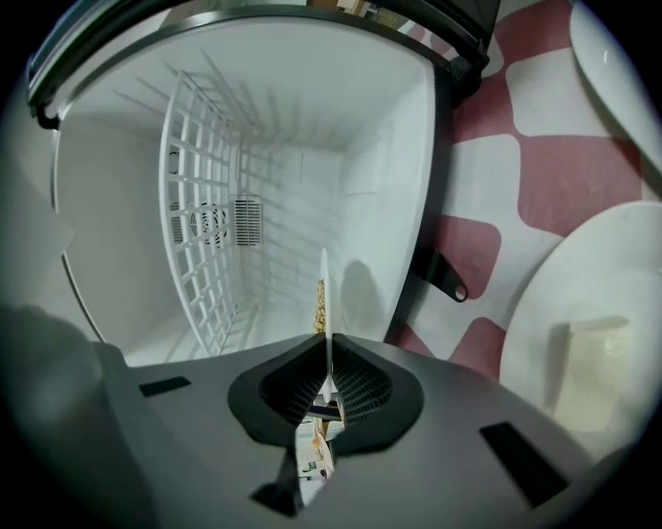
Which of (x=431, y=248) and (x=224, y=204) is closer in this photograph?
(x=431, y=248)

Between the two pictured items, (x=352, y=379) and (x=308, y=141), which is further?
(x=308, y=141)

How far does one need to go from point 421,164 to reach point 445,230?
0.072 meters

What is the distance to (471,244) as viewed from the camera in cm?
10.9

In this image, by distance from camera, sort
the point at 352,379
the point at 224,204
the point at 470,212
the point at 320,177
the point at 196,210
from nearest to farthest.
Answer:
the point at 352,379 < the point at 470,212 < the point at 196,210 < the point at 224,204 < the point at 320,177

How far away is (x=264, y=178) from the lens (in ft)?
0.830

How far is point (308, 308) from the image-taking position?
1.114 feet

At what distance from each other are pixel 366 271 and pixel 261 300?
266 mm

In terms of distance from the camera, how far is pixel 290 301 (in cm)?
35.1

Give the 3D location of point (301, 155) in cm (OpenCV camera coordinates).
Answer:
(-5.4, -19.1, 25.0)

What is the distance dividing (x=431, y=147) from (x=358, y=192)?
12.3 cm

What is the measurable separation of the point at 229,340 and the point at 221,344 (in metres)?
0.017

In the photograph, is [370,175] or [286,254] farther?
[286,254]

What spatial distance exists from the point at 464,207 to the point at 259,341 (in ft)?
1.105

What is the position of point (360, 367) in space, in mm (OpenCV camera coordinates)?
(16, 57, 75)

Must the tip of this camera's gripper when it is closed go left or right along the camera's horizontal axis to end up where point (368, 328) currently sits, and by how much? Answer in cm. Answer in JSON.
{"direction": "right", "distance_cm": 5.1}

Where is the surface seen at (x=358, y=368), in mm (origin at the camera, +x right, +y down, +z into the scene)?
(15, 59, 76)

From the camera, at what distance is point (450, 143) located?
0.359 ft

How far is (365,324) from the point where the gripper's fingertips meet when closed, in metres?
0.089

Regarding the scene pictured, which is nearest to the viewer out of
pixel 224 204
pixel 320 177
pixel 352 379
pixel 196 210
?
pixel 352 379

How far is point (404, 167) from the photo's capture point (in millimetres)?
115

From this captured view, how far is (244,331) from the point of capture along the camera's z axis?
255 mm

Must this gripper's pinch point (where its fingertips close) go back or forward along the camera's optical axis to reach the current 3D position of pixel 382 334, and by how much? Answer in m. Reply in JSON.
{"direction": "forward", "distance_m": 0.050}

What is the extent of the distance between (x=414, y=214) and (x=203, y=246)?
0.242 meters

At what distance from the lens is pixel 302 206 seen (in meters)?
0.284

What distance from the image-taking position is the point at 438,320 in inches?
5.48

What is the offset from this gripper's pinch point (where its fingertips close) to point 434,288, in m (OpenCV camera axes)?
(0.117, -0.024, 0.041)
